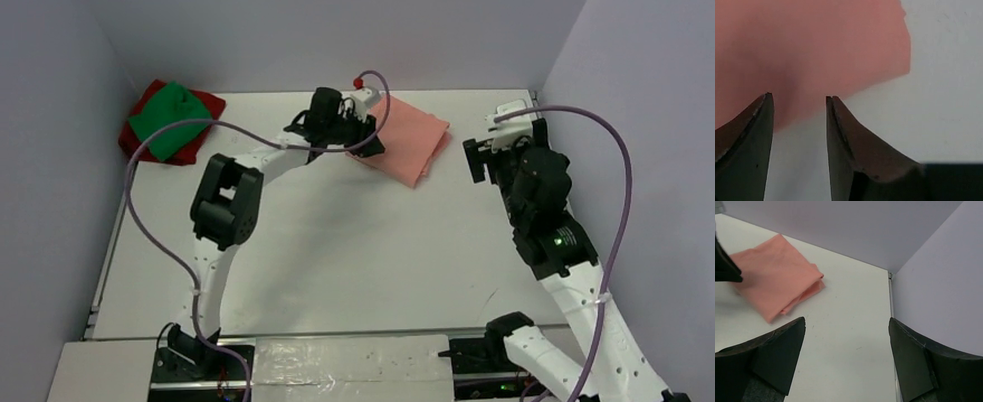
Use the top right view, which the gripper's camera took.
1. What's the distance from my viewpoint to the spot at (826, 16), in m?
Somewhere near 0.231 m.
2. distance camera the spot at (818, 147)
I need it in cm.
Maybe 23.5 cm.
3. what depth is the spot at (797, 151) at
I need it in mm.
Approximately 228 mm.
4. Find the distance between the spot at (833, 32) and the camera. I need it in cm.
About 23.5 cm from the camera.
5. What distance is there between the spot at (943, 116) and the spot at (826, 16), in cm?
My estimate is 12.7 cm.
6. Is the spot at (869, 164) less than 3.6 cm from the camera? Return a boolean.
false
